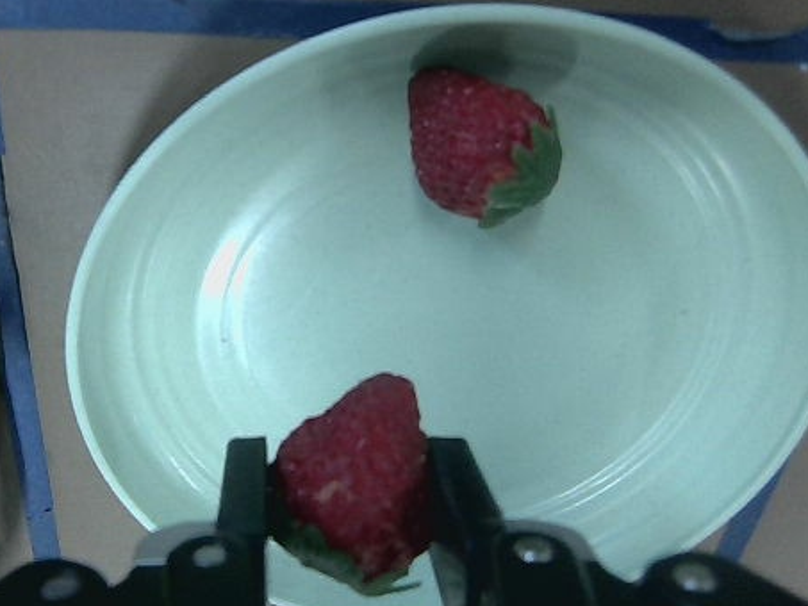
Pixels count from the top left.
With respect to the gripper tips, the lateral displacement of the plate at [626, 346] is 8.0 cm right.
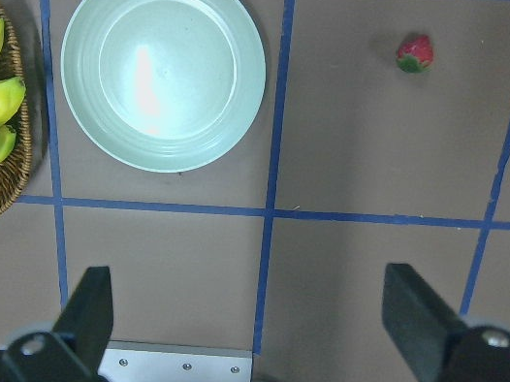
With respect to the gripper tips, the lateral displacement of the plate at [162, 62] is 7.0 cm left.
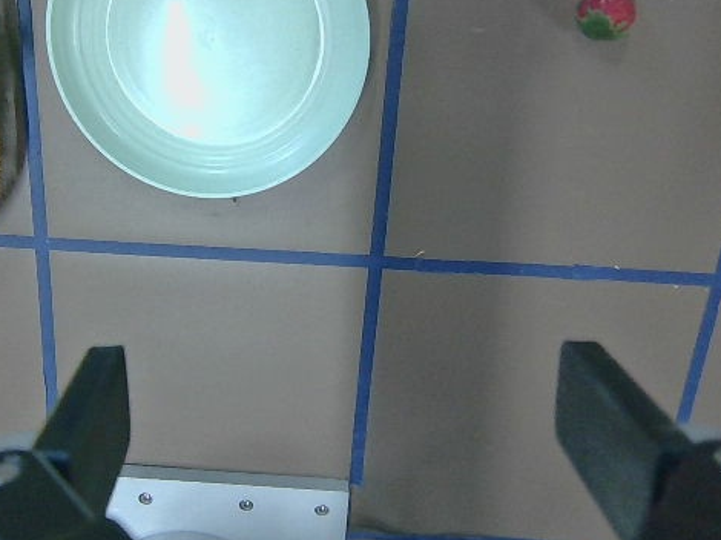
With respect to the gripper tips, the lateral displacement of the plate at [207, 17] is 7.0 cm left.
